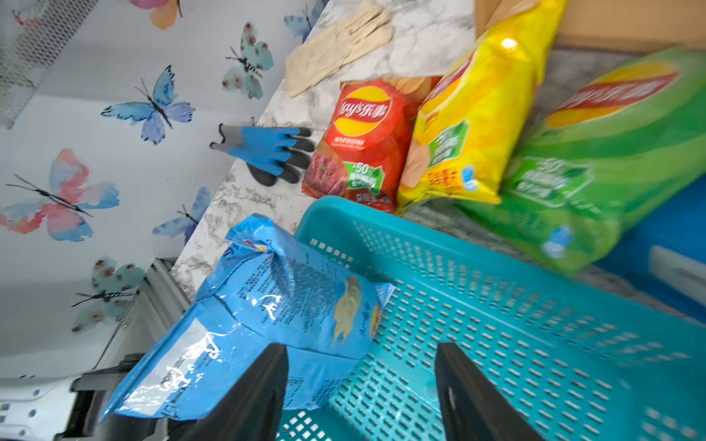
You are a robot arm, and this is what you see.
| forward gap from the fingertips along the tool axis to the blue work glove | 41 cm |
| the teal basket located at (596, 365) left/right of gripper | right |
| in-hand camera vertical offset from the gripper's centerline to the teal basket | 12 cm down |
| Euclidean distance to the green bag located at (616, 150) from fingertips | 21 cm |
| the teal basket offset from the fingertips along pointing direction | 8 cm |
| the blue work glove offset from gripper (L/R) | 17 cm to the left |
